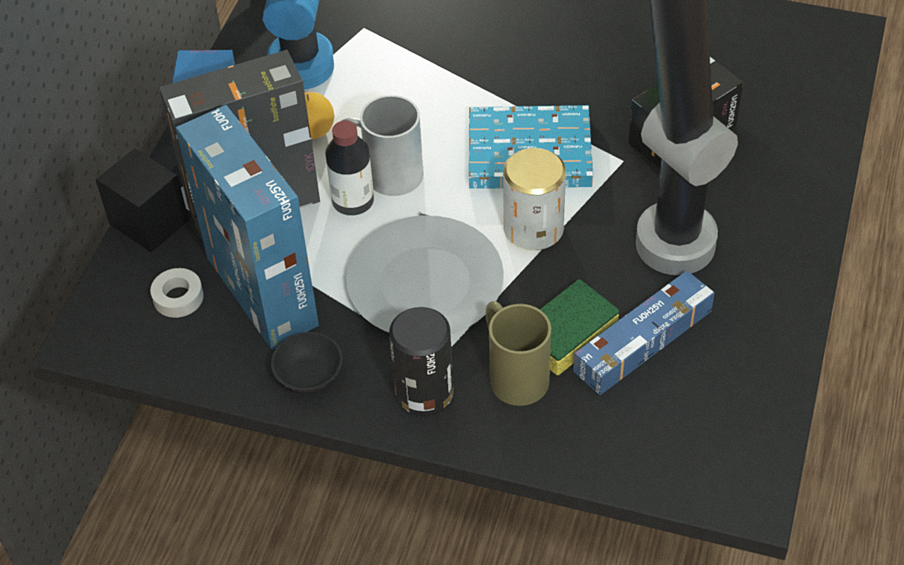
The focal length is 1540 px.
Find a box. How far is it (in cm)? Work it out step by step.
Location: (528, 131)
Edge pixels: (469, 147), (590, 146)
Size in the image = √((590 − 469)² + (147 − 146)²) = 121 px
Real size ≈ 15.4 cm
Depth = focal length × real size / size in the image = 1540 × 15.4 / 121 = 196.0 cm
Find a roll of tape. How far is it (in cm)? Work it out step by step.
Location: (179, 303)
Edge pixels: (153, 298), (201, 286)
Size in the image = √((201 − 153)² + (298 − 286)²) = 49 px
Real size ≈ 5.9 cm
Depth = focal length × real size / size in the image = 1540 × 5.9 / 49 = 185.4 cm
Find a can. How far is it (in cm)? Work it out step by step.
Location: (421, 360)
Edge pixels: (392, 363), (451, 359)
Size in the image = √((451 − 392)² + (363 − 359)²) = 59 px
Real size ≈ 6.4 cm
Depth = focal length × real size / size in the image = 1540 × 6.4 / 59 = 167.1 cm
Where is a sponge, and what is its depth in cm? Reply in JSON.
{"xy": [576, 322], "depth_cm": 176.4}
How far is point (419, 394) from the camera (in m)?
1.70
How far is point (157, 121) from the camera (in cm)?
237.7
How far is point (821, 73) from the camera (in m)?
2.05
